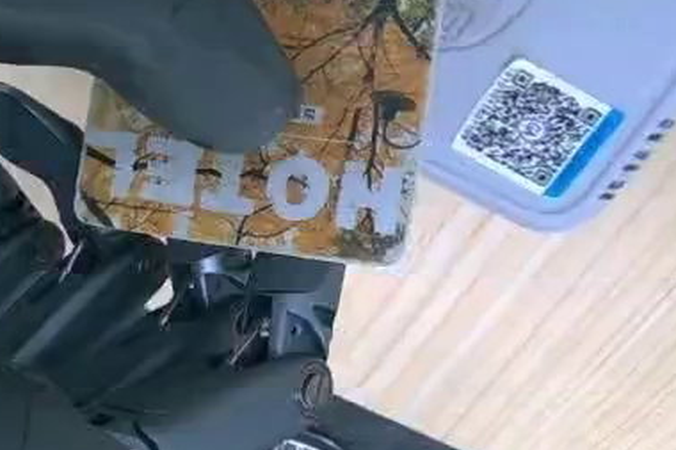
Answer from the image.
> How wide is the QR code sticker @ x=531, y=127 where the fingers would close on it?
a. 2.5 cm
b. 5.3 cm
a.
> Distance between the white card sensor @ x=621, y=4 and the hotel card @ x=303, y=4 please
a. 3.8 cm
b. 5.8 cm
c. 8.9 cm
b.
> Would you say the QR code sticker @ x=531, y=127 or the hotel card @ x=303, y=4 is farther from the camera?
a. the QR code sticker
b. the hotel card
a.
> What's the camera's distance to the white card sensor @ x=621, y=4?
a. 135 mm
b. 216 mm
a.
